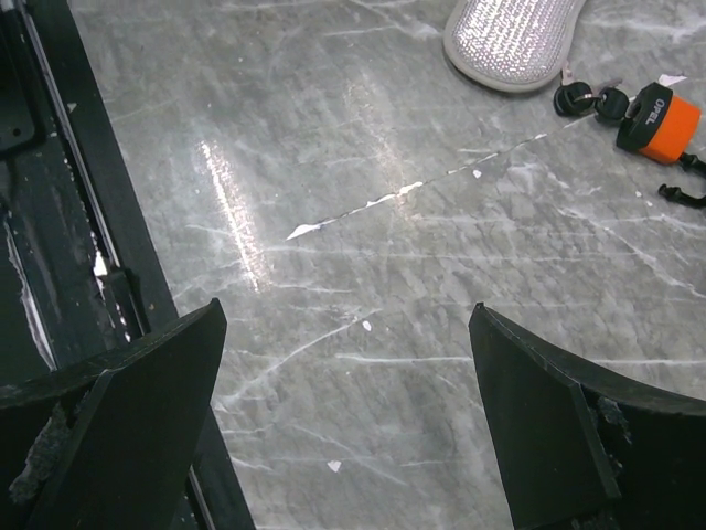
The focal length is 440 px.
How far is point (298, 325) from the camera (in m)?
0.330
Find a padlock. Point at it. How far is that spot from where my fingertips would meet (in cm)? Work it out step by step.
Where the fingertips would meet: at (345, 316), depth ≈ 14.9 cm
Padlock: at (658, 127), depth ≈ 30.5 cm
Forward = object depth - fingertip depth = 30.5 - 14.9 = 15.6 cm
Right of the fingertips ≈ 21.6 cm
Down from the fingertips ≈ -11.4 cm
Distance = √(forward² + right² + down²) = √(15.6² + 21.6² + (-11.4)²) = 29.0 cm
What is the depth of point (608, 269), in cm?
32.1
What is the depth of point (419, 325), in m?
0.325
